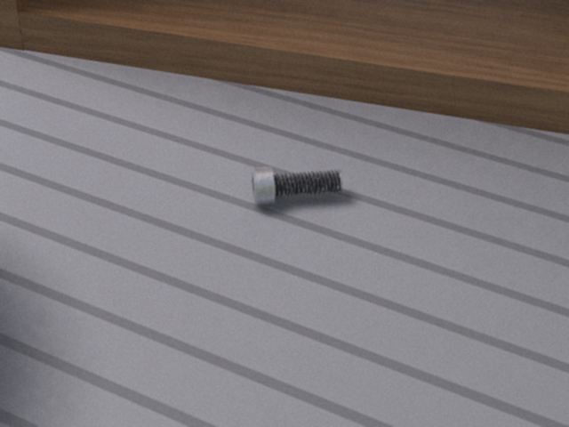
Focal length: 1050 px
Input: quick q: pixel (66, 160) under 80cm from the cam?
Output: Yes
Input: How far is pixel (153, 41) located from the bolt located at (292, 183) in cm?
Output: About 10.2cm
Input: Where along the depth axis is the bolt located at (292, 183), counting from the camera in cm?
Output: About 34.1cm
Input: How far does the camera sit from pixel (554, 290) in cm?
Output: About 31.2cm
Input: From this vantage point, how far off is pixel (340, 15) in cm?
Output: About 41.6cm
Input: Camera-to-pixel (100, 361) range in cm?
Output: About 28.7cm
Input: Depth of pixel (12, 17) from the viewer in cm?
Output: About 41.8cm
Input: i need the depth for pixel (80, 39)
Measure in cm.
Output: About 41.6cm
